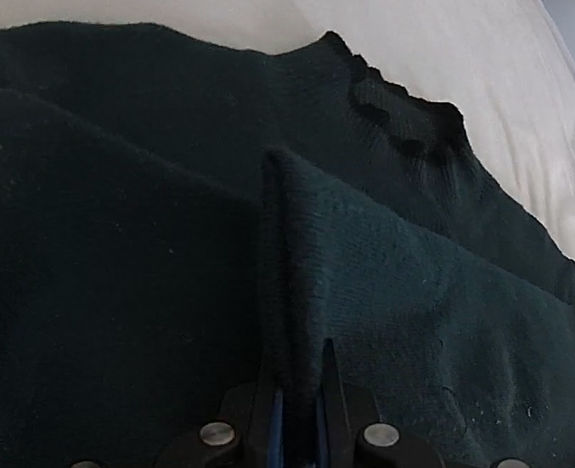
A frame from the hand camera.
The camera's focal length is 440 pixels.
The z-distance from the camera to pixel (97,411) is 9.7 cm.
Pixel (428,356) has a depth from the camera of 15.6 cm.
In the real scene, pixel (428,356) and pixel (443,30) are separated by 31.2 cm, point to point.
Comparing how far pixel (48,46) and pixel (213,52) are from the camera, the farther is pixel (213,52).
Pixel (284,321) has a depth from the camera of 11.7 cm.
Out of pixel (276,434) and pixel (443,30), the one further from the camera is pixel (443,30).
